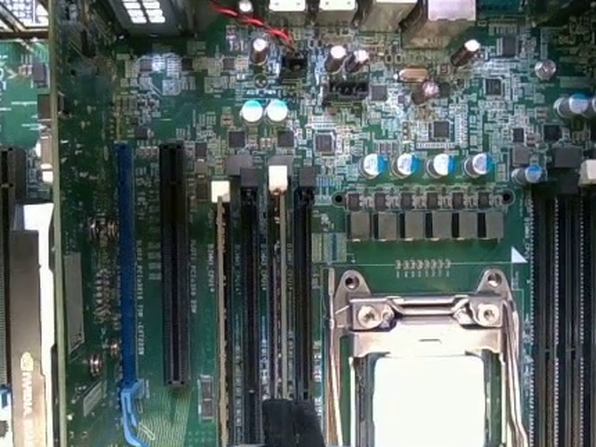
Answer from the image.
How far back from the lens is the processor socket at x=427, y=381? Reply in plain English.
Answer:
The processor socket at x=427, y=381 sits 8.2 in from the camera.
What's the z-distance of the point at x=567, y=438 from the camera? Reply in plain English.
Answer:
The camera depth at the point at x=567, y=438 is 8.6 in.
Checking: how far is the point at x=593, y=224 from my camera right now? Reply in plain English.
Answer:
The image puts the point at x=593, y=224 at a depth of 8.7 in.
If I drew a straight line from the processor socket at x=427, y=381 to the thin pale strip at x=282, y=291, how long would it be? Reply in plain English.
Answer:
The vector from the processor socket at x=427, y=381 to the thin pale strip at x=282, y=291 has a length of 2.6 in.
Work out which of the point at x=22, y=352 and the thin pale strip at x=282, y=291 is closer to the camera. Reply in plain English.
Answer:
Looking at the point at x=22, y=352 and the thin pale strip at x=282, y=291, the camera sits closer to the point at x=22, y=352.
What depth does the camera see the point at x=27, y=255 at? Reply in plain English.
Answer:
The point at x=27, y=255 lies at roughly 5.3 in from the camera.
